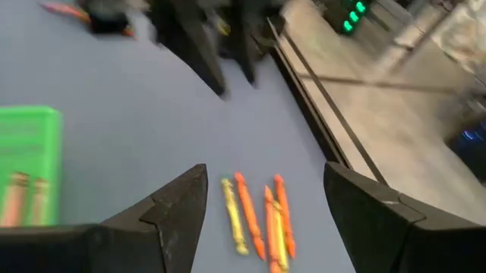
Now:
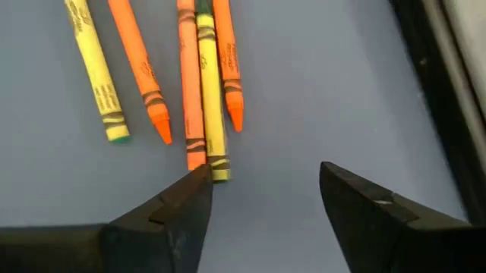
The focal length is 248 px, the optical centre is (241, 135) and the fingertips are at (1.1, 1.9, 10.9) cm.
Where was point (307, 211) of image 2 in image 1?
out of view
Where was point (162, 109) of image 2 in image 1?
[260, 242]
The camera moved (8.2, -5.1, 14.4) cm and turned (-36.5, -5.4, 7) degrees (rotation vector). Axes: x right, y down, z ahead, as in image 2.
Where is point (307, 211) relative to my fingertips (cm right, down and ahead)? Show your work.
Match in image 1: out of view, so can't triangulate
Estimated depth ≈ 12.6 cm
Right of the camera = (x - centre x) × depth / focal length = (307 - 241) × 12.6 / 248 = 3.4 cm
Down from the camera = (y - centre y) × depth / focal length = (211 - 135) × 12.6 / 248 = 3.9 cm
Offset = (right, down, depth) - fingertips = (3.4, 3.9, 12.6) - (1.1, 1.9, 10.9) = (2.3, 2.0, 1.7) cm
Between the fingers? no
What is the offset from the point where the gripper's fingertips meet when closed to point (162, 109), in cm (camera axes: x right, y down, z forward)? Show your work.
Match in image 1: (260, 242)
Lens distortion: small
Corrected for the turn = (260, 242) rotated by (36.5, 5.4, -7) degrees = (286, 73)
Shift in x = 286 - 162 = 124 px
Pixels from centre = 286 - 241 = 45 px
Depth = (focal length × move right - pixels from centre × move ahead) / shift = (248 × 8.2 - 45 × 14.4) / 124 = (2033.6 - 648) / 124 = 1385.6 / 124 = 11.2 cm
Right of the camera = (x - centre x) × depth / focal length = (162 - 241) × 11.2 / 248 = -3.6 cm
Down from the camera = (y - centre y) × depth / focal length = (109 - 135) × 11.2 / 248 = -1.2 cm
Offset = (right, down, depth) - fingertips = (-3.6, -1.2, 11.2) - (1.1, 1.9, 10.9) = (-4.7, -3.1, 0.3) cm
Between the fingers? no
